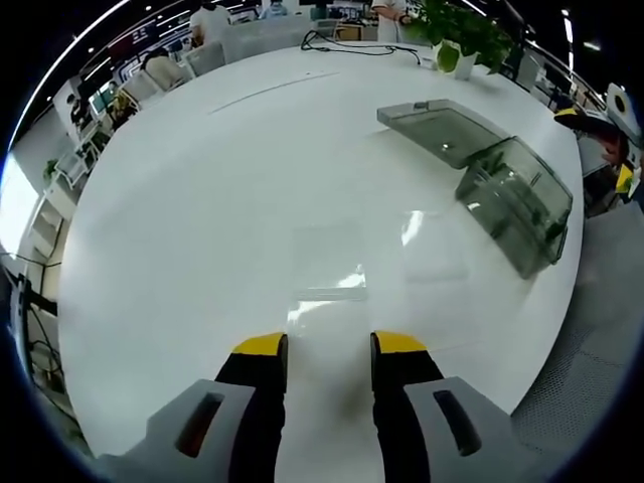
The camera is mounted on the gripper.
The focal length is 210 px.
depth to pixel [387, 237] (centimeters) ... 16.0
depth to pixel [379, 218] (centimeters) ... 16.9
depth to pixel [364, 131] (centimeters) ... 23.4
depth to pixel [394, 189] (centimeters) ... 18.4
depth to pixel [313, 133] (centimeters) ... 23.5
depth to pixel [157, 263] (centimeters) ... 15.6
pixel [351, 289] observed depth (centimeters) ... 14.1
